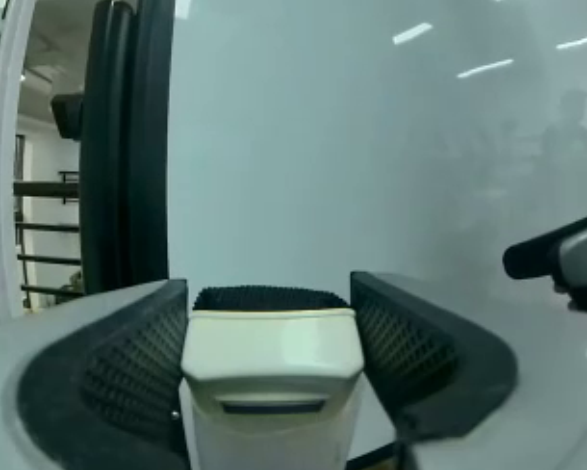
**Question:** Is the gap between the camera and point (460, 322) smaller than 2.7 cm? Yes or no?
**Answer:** No.

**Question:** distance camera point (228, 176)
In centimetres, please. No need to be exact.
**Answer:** 14

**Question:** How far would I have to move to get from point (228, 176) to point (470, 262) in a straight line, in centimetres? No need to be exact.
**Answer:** 20

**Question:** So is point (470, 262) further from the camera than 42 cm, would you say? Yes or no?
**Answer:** No.

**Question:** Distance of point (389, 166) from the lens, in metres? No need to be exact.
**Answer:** 0.18

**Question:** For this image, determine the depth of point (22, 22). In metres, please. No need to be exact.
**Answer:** 0.78

